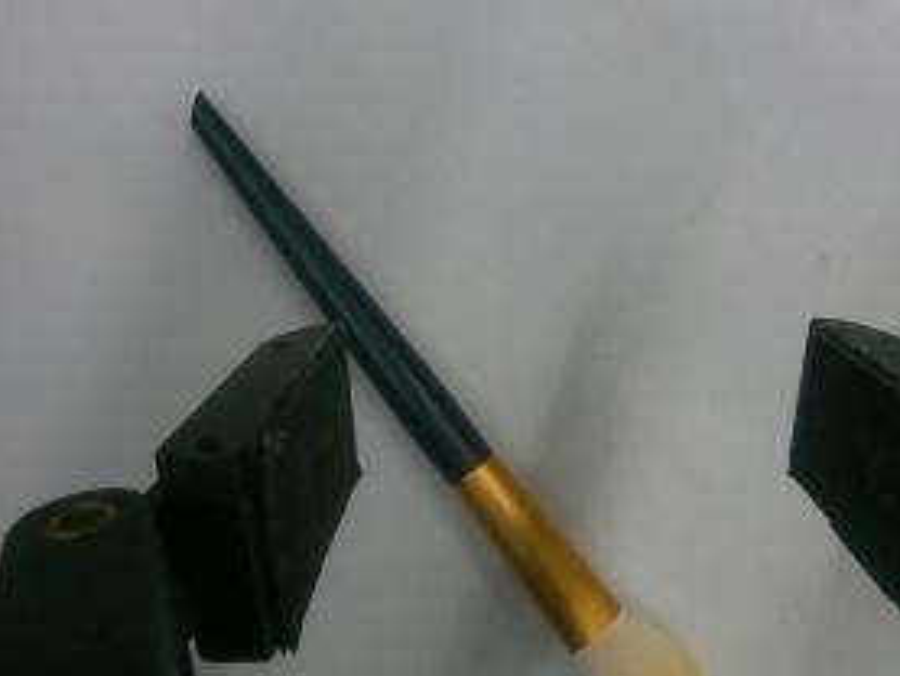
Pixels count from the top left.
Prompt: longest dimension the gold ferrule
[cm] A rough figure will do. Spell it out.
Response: Five centimetres

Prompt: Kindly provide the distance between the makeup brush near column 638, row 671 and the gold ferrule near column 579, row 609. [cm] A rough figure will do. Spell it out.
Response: Two centimetres

